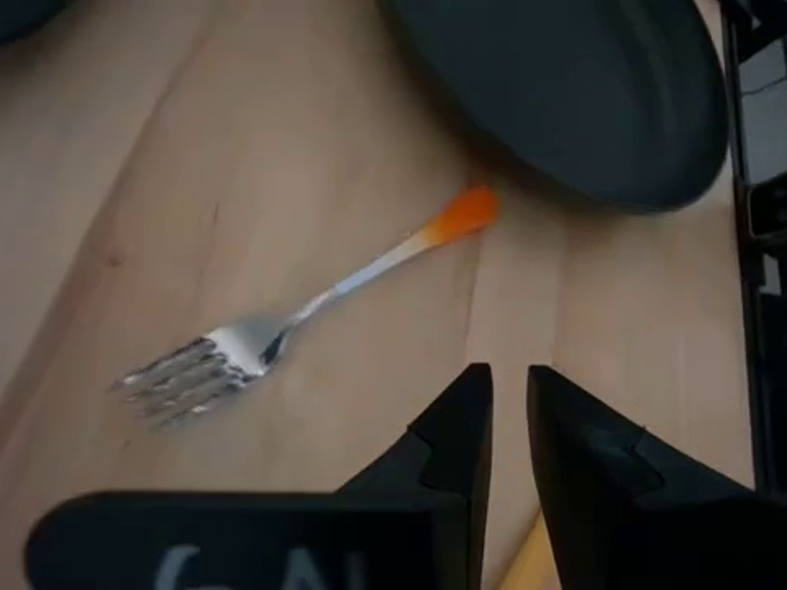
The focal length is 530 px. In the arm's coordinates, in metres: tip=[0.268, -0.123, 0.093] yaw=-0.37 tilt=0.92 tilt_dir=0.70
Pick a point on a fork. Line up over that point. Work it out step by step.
Fork: at (202, 376)
Where the gripper would land: (338, 453)
Error right in the image: about -0.050 m
Error up in the image: about 0.021 m
Image right, in the arm's axes = (cos(yaw), sin(yaw)) = (cos(-0.37), sin(-0.37)) = (0.932, -0.362)
Image up, in the arm's axes = (-sin(yaw), cos(yaw)) = (0.362, 0.932)
Move = error right * image right + error up * image up = -0.050 * (0.932, -0.362) + 0.021 * (0.362, 0.932) = (-0.039, 0.038) m
Goal = tip + move = (0.268, -0.123) + (-0.039, 0.038) = (0.229, -0.085) m
Length of the move = sqrt((-0.039)^2 + 0.038^2) = 0.054 m
Lined up before moving (within 0.02 m)? 0.054 >= 0.02, so no
